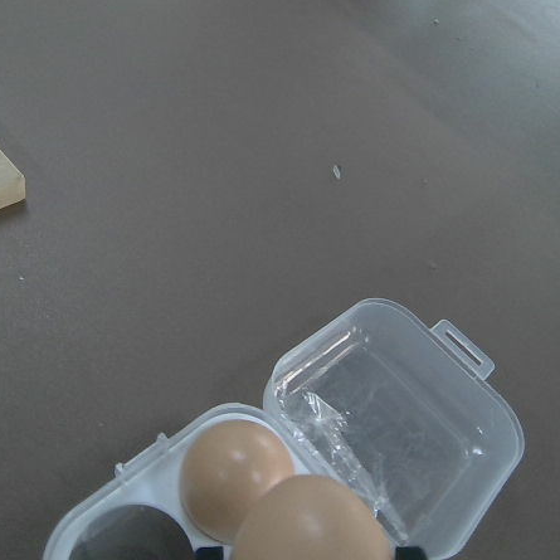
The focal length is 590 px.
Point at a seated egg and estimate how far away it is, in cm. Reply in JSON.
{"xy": [233, 470], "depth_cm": 19.6}
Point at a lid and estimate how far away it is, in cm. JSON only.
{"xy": [400, 428], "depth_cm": 28.9}
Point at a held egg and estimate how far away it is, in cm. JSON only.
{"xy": [306, 526], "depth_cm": 14.9}
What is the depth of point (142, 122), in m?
0.378
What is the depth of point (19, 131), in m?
0.343
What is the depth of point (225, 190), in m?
0.361
